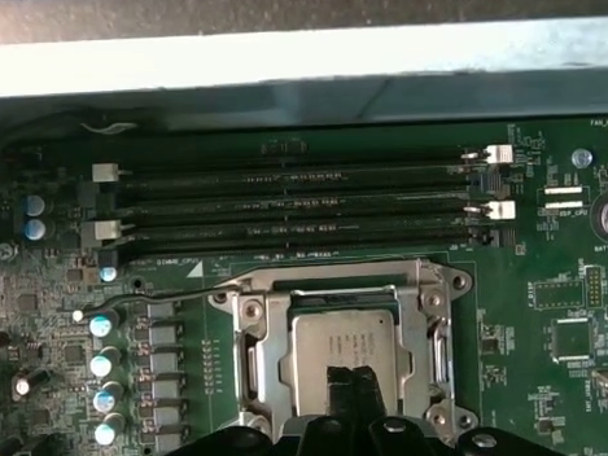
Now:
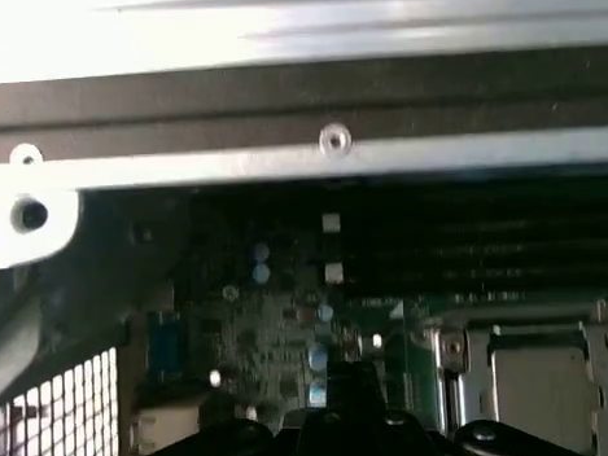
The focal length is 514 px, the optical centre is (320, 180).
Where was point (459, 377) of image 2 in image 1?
[258, 343]
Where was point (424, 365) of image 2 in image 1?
[224, 331]
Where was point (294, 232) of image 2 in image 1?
[80, 183]
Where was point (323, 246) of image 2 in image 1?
[96, 200]
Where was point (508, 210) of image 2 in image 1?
[322, 159]
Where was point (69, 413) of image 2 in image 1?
out of view
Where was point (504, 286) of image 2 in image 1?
[315, 244]
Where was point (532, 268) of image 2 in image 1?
[345, 224]
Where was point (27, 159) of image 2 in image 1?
out of view
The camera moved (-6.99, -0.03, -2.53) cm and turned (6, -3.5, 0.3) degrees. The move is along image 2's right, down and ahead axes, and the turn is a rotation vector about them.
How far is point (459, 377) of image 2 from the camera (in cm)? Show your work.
Same point in image 1: (258, 343)
Lens distortion: small
With the camera's turn undone = (258, 343) rotated by (-6, 3.5, -0.3) degrees = (289, 404)
Shift in x = 289 − 459 = -170 px
Pixels from centre = 289 − 320 = -31 px
Depth = (focal length × move right − pixels from centre × move ahead) ÷ shift = (514 × (-6.99) − (-31) × (-2.53)) ÷ (-170) = (-3592.86 − 78.43) ÷ (-170) = -3671.29 ÷ (-170) = 21.6 cm
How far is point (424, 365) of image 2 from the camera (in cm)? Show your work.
Same point in image 1: (224, 331)
Lens distortion: small
With the camera's turn undone = (224, 331) rotated by (-6, 3.5, -0.3) degrees = (254, 390)
Shift in x = 254 − 424 = -170 px
Pixels from centre = 254 − 320 = -66 px
Depth = (focal length × move right − pixels from centre × move ahead) ÷ shift = (514 × (-6.99) − (-66) × (-2.53)) ÷ (-170) = (-3592.86 − 166.98) ÷ (-170) = -3759.84 ÷ (-170) = 22.1 cm
